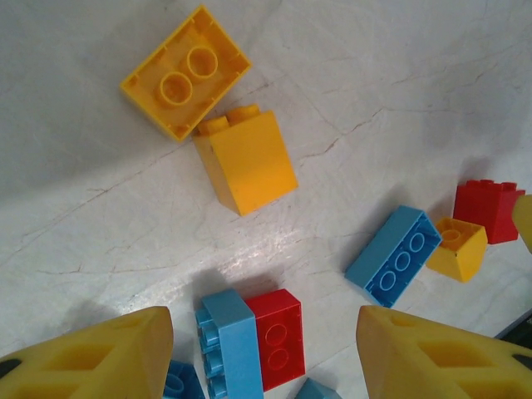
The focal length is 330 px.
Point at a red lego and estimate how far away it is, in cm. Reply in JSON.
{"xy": [276, 309], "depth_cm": 17.5}
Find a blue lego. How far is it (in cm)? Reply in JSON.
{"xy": [388, 263], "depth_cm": 21.0}
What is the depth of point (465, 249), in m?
0.219
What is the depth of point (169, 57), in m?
0.133
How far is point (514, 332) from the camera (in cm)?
32.8
